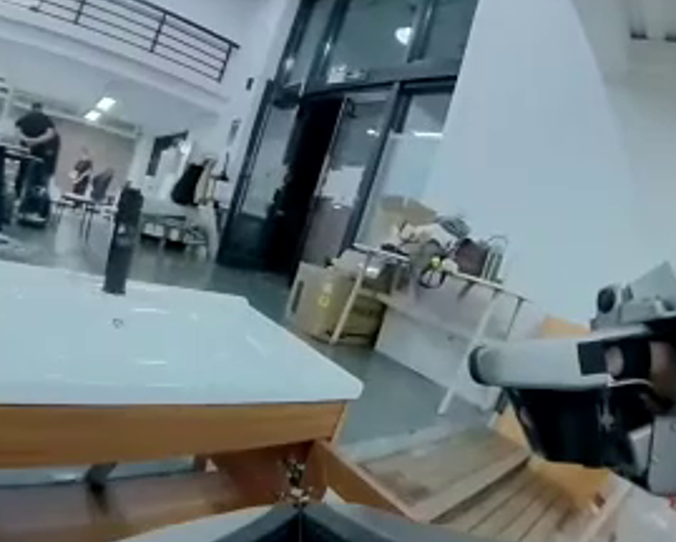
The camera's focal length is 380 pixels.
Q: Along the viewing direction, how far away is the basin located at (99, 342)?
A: approximately 0.41 meters
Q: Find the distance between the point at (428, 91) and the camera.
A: approximately 3.82 meters
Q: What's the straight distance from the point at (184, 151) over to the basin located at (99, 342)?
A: approximately 5.50 meters
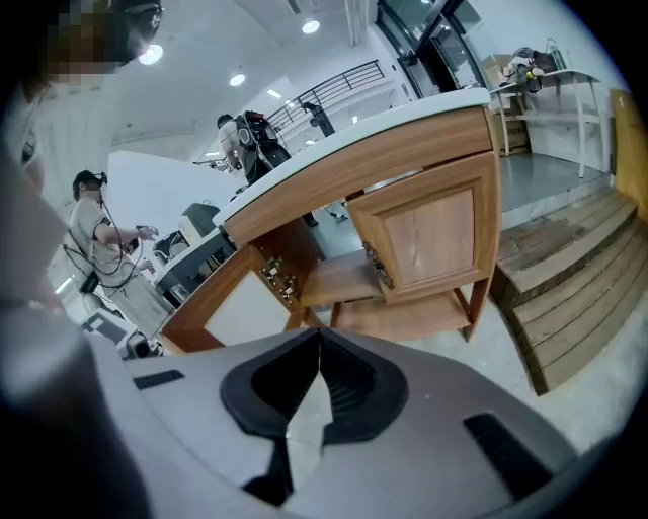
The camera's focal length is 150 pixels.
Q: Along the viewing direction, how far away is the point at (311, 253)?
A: approximately 0.68 meters
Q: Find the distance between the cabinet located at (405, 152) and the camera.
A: approximately 0.19 meters
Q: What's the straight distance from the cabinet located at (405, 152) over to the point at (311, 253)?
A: approximately 0.54 meters
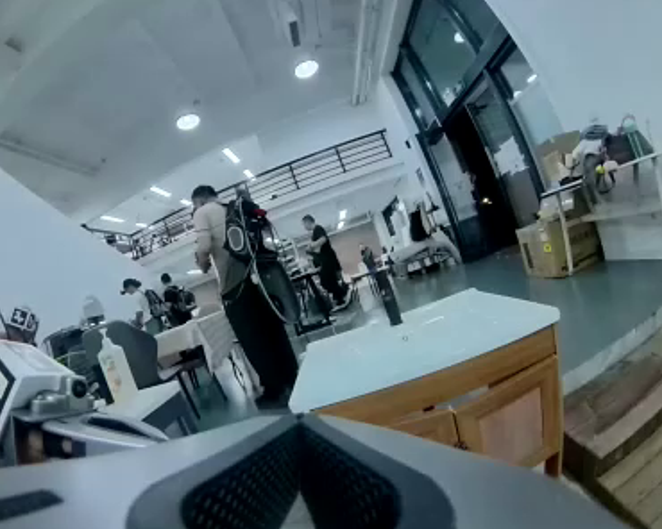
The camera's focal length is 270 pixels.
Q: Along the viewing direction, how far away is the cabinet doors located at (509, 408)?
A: approximately 0.50 meters
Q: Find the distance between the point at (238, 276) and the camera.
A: approximately 1.66 meters
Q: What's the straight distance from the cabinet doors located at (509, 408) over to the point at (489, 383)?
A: approximately 0.09 meters
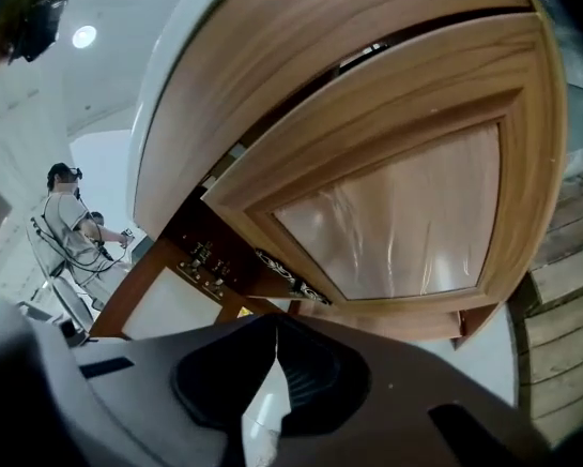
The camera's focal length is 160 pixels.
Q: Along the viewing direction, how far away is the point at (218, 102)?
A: approximately 0.08 meters
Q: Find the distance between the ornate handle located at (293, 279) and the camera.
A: approximately 0.20 meters
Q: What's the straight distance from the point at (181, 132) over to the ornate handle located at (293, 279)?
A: approximately 0.19 meters
